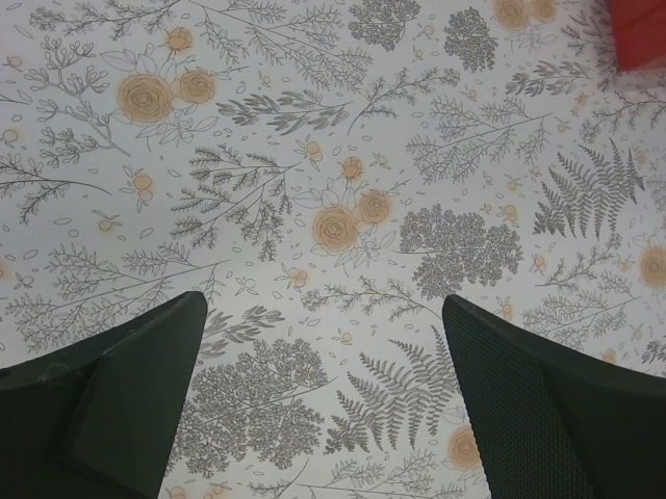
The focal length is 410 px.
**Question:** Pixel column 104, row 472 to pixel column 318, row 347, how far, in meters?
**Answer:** 0.264 m

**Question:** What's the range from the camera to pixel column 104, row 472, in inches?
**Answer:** 3.3 in

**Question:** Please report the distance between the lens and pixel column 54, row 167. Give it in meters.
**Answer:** 0.297 m

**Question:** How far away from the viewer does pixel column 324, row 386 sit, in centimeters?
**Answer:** 34.4 cm

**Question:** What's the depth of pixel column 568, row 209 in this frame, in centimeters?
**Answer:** 41.4 cm

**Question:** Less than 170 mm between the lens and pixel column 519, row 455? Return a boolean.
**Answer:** true

